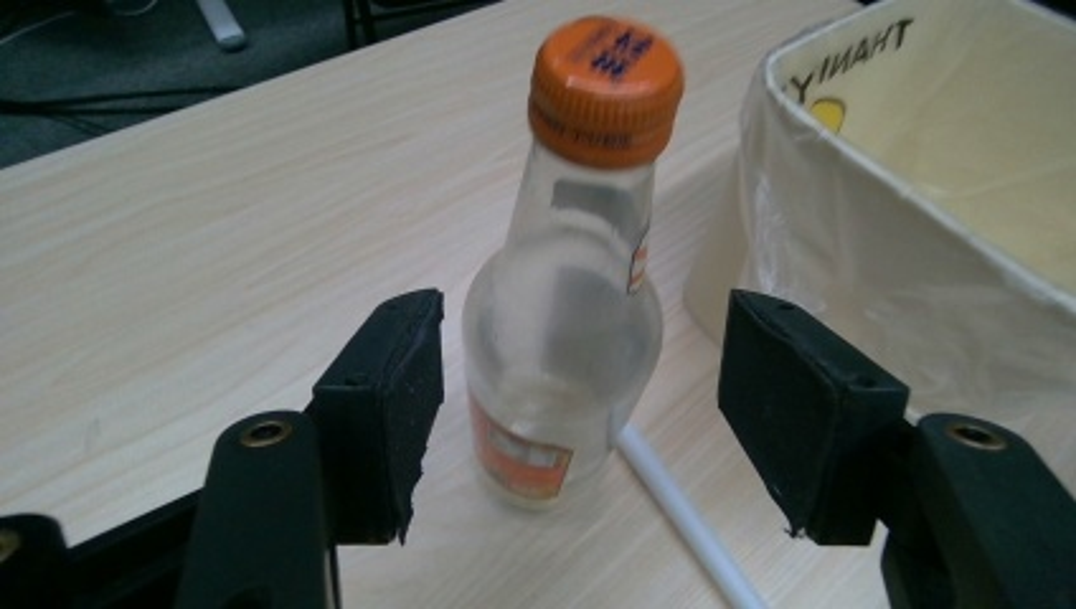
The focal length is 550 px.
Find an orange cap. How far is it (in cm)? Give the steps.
Pixel: (607, 82)
Edge pixels: (535, 78), (676, 106)
Apparent span = sqrt((676 - 535)^2 + (106 - 78)^2) = 144 px
Actual span ≈ 2.6 cm
Depth = focal length * actual span / apparent span = 550 * 2.6 / 144 = 9.9 cm
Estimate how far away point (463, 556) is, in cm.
24.1
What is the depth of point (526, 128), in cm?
40.1
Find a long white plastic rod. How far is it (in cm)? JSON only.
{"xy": [719, 564], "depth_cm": 24.3}
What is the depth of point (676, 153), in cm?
39.5
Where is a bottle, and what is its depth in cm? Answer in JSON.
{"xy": [562, 308], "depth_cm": 14.1}
